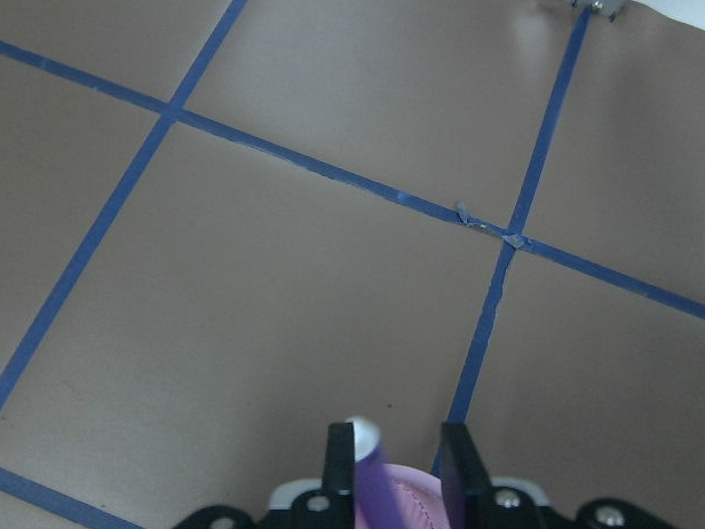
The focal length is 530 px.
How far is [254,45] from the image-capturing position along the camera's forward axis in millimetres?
387

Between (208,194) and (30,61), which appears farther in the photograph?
(30,61)

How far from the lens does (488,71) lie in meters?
0.394

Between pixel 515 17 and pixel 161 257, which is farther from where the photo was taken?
pixel 515 17

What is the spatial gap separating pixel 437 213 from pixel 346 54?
14.0cm

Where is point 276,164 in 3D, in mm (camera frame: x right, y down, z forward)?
(-51, -67, 356)

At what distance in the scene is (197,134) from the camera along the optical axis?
36.0 centimetres

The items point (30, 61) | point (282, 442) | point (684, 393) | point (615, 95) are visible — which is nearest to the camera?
point (282, 442)

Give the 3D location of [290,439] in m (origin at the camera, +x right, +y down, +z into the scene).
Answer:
(-0.035, 0.098, 0.299)

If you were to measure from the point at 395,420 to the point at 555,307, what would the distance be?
125 mm

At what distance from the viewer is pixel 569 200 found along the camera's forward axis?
1.189 ft

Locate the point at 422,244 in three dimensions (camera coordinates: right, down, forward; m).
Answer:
(0.046, -0.013, 0.344)

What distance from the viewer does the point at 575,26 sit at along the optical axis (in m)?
0.413

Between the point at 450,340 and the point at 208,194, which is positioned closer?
the point at 450,340

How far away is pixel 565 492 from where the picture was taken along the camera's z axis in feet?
0.983

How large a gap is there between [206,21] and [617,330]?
0.358m

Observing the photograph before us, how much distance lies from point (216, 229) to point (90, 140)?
10.7 centimetres

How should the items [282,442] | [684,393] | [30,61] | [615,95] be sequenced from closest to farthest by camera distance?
1. [282,442]
2. [684,393]
3. [30,61]
4. [615,95]

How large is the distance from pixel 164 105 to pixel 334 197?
5.30 inches

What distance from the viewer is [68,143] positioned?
35.1 cm

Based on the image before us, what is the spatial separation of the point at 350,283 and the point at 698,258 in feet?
0.774

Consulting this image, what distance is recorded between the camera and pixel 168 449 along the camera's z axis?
293 mm

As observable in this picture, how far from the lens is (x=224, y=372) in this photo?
0.309m
